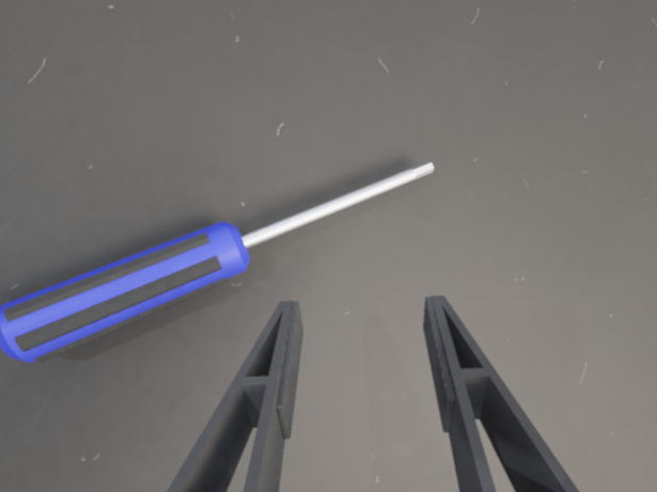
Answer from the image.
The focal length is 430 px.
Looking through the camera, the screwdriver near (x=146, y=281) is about 14 centimeters away.
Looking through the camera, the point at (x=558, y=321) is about 20 centimeters away.
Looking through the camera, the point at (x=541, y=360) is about 20 centimeters away.
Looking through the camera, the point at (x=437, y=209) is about 19 centimeters away.
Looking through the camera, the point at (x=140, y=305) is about 14 centimeters away.
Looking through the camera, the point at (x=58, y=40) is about 16 centimeters away.
